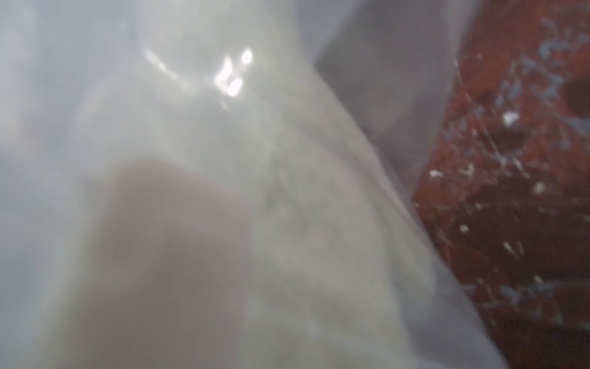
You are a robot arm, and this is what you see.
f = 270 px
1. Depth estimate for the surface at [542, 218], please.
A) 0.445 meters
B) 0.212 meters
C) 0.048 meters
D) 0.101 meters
D
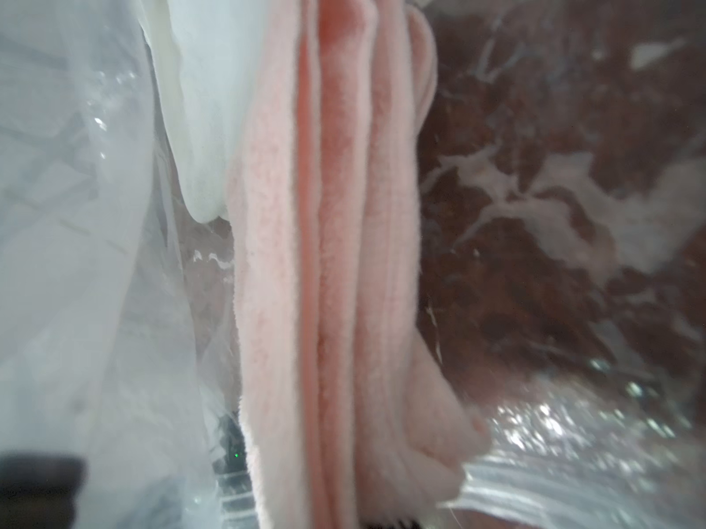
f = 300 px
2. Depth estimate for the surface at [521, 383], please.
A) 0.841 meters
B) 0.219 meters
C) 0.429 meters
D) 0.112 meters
D
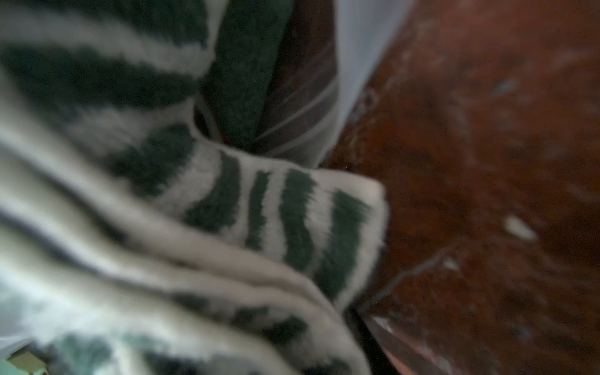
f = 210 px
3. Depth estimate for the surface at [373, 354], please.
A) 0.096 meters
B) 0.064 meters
B
